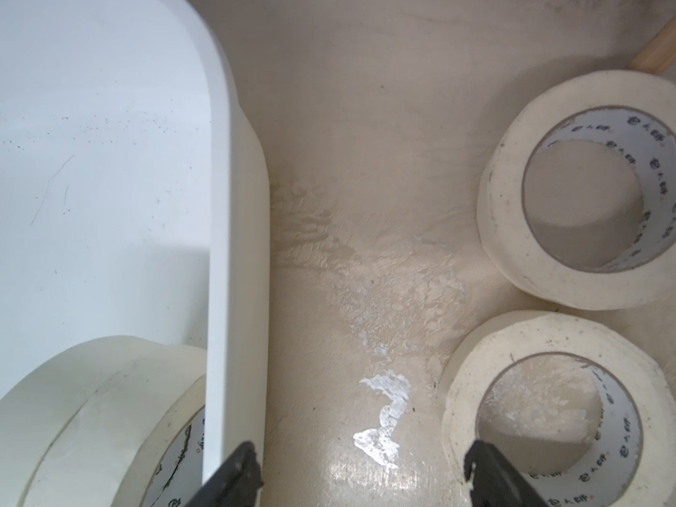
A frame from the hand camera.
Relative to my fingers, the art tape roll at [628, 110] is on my right.
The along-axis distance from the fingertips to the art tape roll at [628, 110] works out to 125 mm.
